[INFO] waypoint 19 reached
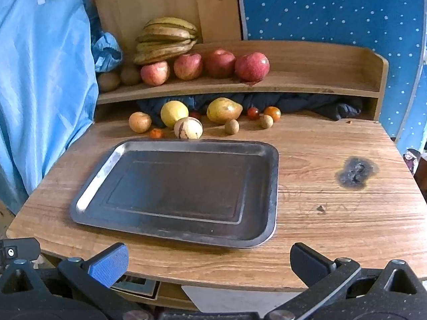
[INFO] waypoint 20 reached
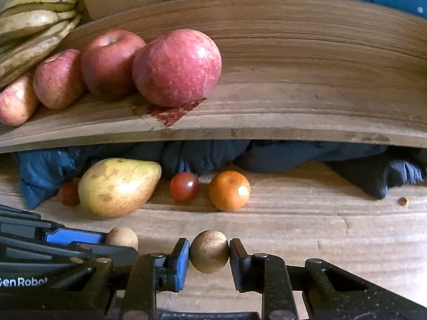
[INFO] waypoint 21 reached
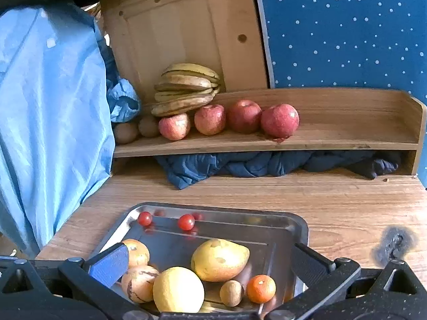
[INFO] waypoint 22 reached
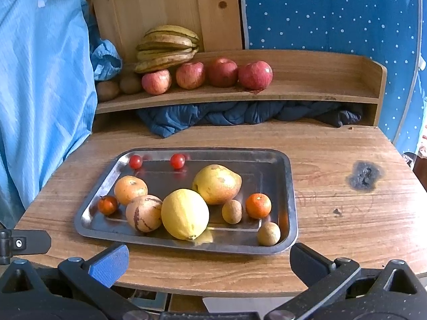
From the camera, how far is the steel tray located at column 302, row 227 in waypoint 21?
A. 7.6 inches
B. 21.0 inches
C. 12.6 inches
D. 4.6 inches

C

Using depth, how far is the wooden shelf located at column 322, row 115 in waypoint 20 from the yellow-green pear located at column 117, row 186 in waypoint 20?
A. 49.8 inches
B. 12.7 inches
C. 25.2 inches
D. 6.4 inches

D

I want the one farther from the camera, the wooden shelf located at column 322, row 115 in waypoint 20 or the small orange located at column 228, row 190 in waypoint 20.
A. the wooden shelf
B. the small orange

B

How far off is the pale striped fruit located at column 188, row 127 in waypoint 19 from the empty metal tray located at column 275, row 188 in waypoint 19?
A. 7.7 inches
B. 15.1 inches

A

